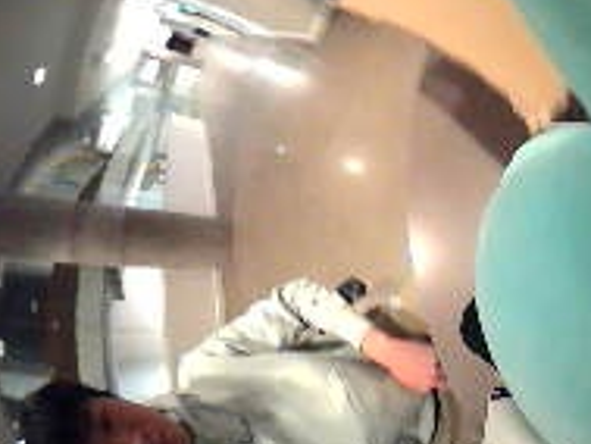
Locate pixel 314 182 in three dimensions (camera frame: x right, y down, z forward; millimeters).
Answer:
(139, -294, 1795)

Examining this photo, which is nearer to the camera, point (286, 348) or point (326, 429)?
point (326, 429)

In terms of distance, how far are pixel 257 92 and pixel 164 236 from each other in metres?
1.989

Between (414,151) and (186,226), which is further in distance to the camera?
(186,226)

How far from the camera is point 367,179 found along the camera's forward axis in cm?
137.5

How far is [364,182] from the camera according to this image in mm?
1399

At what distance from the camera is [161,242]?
8.231ft

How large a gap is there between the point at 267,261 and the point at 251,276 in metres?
0.411

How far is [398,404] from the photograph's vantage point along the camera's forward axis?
0.370 m

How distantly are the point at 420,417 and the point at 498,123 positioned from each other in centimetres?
55.4

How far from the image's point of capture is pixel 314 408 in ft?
1.204

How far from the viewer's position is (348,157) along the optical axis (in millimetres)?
1512

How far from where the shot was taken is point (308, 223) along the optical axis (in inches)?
72.18

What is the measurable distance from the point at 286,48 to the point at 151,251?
2.626m

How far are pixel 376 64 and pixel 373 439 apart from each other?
68.32 inches

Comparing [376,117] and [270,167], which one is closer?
[376,117]

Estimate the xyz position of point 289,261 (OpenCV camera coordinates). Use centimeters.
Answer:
(-5.3, 32.6, 200.9)

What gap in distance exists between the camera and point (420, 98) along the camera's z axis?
12.15 inches

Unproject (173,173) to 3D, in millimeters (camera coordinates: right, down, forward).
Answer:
(-2072, -815, 3853)

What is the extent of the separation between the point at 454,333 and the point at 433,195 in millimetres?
185

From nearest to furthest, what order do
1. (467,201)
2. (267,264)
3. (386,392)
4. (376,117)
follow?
1. (467,201)
2. (386,392)
3. (376,117)
4. (267,264)

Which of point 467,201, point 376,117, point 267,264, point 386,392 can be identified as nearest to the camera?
point 467,201

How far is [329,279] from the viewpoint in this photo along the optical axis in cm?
160.3
